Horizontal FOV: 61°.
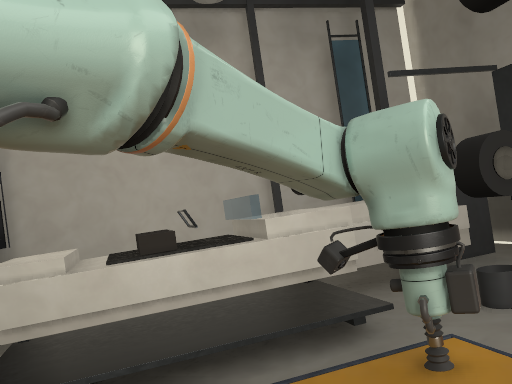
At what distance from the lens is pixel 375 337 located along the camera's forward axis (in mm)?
3098

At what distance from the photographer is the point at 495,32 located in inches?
234.87

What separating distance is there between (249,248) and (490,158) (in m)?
1.715

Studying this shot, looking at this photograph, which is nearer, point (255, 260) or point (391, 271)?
point (255, 260)

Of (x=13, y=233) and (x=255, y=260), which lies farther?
(x=13, y=233)

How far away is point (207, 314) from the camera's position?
11.670 feet

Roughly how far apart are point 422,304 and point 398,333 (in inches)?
119.00

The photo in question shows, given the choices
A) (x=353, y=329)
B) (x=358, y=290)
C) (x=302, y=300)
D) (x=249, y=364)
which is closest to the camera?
(x=249, y=364)

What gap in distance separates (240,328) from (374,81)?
13.905 ft

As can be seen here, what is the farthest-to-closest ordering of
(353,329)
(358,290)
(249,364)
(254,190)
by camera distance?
1. (254,190)
2. (358,290)
3. (353,329)
4. (249,364)

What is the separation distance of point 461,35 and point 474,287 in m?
7.222

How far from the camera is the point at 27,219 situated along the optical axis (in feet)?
18.384

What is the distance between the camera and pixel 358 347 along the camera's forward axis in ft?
9.687

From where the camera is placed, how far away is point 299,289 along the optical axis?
13.129 feet

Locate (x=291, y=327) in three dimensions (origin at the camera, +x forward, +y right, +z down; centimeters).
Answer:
(287.6, 23.3, 88.8)

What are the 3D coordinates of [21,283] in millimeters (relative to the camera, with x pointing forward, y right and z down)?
(2538, -1357, 529)

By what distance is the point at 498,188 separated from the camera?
1568mm

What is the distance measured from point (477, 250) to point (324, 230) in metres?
3.320

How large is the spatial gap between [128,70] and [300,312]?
318.4 centimetres

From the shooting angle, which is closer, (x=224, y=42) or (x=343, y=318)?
(x=343, y=318)

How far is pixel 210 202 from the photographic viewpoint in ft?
20.701

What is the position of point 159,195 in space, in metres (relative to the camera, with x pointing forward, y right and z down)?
(6.106, -1.343, 0.049)

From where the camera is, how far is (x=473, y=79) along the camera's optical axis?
6423 millimetres
